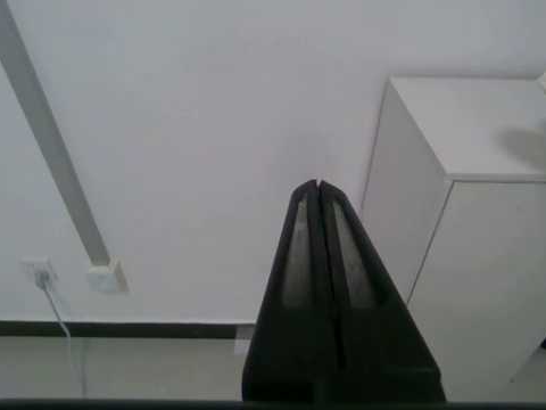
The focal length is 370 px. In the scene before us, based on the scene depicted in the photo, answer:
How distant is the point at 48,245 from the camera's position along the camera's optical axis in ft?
2.644

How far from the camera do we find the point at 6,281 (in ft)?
2.926

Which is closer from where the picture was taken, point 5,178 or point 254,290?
point 5,178

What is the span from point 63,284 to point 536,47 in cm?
103.2

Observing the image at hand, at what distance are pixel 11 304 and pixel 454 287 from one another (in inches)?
40.27

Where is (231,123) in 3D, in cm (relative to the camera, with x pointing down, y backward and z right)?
(-13.2, -60.8, -6.7)

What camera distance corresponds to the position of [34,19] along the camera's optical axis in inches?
20.54

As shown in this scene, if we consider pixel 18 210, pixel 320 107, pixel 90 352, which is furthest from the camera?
pixel 90 352

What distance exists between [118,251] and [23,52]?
0.410m

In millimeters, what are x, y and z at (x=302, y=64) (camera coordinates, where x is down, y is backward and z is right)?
(-206, -546, 43)

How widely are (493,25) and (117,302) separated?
942 mm

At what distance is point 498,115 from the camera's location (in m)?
0.425

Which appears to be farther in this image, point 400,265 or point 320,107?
point 320,107

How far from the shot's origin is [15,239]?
79.9cm

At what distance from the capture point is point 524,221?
364 mm

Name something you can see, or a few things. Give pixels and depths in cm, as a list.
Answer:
- cabinet door (516,273): 42.0 cm

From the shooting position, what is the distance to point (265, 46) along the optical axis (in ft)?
1.744

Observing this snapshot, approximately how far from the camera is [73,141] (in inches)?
25.13
